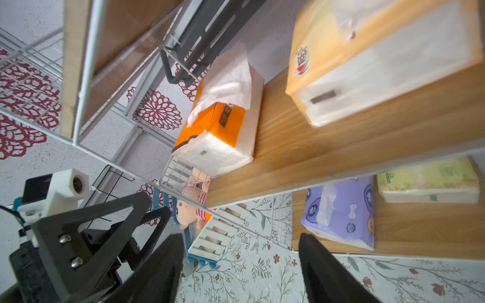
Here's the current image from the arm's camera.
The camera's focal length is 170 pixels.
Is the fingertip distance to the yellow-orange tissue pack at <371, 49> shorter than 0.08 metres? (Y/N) N
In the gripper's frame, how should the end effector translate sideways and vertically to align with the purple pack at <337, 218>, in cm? Move 15.8 centimetres to the right and 13.3 centimetres down.
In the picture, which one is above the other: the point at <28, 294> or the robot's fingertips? The robot's fingertips appear above the point at <28, 294> in the picture.
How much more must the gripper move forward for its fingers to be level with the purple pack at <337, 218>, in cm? Roughly 14.1 centimetres.
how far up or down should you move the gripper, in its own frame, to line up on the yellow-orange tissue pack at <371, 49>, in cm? You'd move 9.2 centimetres up.
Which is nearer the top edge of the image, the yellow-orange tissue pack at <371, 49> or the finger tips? The yellow-orange tissue pack at <371, 49> is nearer the top of the image than the finger tips.
